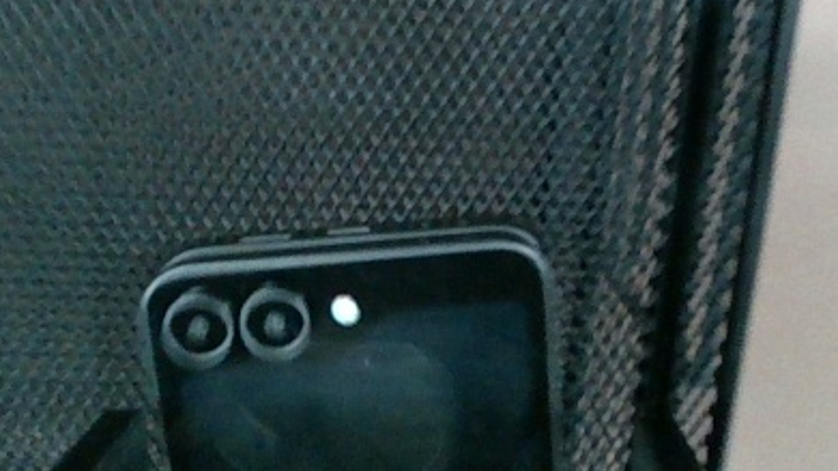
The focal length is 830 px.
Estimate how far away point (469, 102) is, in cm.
26.5
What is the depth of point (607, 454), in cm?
19.0
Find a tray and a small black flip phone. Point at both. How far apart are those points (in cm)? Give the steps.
Tray: at (297, 44), depth ≈ 25.5 cm
Small black flip phone: at (362, 465), depth ≈ 15.4 cm
Gap across the image ≈ 9.4 cm
Depth gap = 25.5 - 15.4 = 10.1 cm
Straight-line distance = √(gap across the image² + depth gap²) = √(9.4² + 10.1²) = 13.8 cm
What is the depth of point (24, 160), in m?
0.255
